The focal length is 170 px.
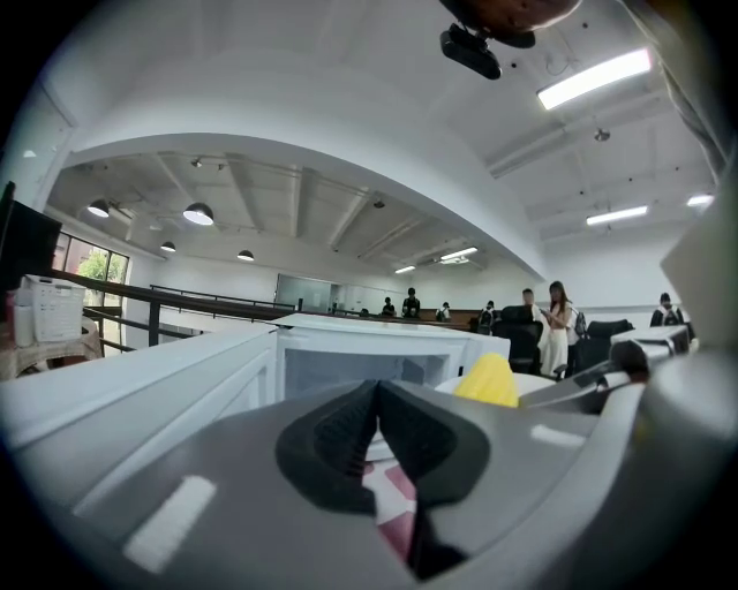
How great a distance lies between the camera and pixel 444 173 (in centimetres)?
163.6

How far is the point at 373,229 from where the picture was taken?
4233 millimetres

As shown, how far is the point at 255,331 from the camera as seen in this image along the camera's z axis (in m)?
0.152

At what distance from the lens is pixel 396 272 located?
5558 mm

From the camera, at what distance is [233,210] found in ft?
11.119

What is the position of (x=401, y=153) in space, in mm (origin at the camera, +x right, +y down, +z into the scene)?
(292, -1363, 1389)

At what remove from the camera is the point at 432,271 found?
5.329m

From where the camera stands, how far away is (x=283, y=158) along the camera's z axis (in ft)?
3.534

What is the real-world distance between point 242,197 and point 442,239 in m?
4.787

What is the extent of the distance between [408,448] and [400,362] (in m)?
0.431

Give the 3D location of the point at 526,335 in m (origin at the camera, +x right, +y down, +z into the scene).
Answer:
(1.265, 0.329, 1.131)

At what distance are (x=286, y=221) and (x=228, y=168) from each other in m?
2.074

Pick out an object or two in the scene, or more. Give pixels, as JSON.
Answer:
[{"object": "corn", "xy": [487, 380]}]

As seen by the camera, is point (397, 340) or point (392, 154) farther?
point (392, 154)

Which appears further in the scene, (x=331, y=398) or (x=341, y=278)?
(x=341, y=278)

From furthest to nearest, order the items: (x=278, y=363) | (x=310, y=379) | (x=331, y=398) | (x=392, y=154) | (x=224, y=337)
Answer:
(x=392, y=154) → (x=310, y=379) → (x=278, y=363) → (x=224, y=337) → (x=331, y=398)

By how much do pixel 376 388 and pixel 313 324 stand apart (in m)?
0.163

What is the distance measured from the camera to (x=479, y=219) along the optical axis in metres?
1.842
